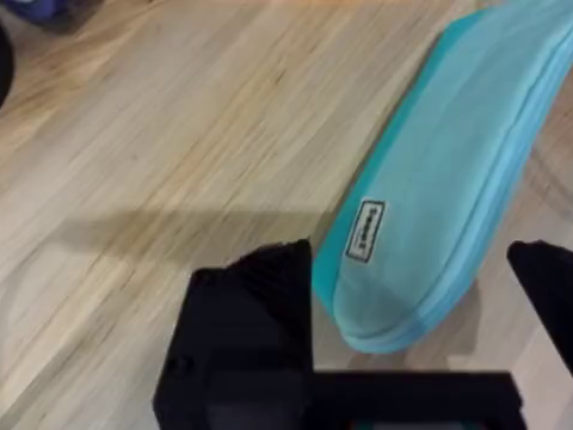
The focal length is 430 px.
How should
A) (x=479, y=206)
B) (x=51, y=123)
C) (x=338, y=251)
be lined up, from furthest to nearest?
(x=51, y=123), (x=338, y=251), (x=479, y=206)

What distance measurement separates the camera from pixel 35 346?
24.6 centimetres

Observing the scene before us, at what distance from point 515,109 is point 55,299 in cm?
25.6

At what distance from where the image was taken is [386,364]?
0.267 metres

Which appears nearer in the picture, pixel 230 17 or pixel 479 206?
pixel 479 206

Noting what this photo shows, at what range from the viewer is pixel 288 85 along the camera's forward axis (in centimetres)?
28.0

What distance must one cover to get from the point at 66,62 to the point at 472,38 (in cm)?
23.8

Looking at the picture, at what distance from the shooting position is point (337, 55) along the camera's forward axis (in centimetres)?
28.7

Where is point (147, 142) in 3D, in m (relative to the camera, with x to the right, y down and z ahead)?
(-0.083, -0.043, 0.266)

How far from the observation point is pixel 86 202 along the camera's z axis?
10.14 inches

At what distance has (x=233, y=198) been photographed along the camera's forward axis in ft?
0.879

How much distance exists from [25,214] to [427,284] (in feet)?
0.722

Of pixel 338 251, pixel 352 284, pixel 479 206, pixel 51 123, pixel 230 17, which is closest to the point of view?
pixel 479 206

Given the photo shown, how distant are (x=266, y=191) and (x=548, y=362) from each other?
0.219 metres

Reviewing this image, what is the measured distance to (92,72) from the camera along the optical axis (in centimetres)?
26.7

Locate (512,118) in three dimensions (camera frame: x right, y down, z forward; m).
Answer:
(0.100, -0.042, 0.186)

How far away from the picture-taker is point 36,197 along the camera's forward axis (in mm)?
255

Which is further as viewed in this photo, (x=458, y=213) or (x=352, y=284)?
(x=352, y=284)

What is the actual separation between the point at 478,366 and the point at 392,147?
0.154 metres

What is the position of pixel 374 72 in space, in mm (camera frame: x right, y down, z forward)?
(59, -95, 289)

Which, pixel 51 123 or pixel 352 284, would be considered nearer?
pixel 352 284

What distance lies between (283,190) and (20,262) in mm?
152

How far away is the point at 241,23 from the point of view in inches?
11.08
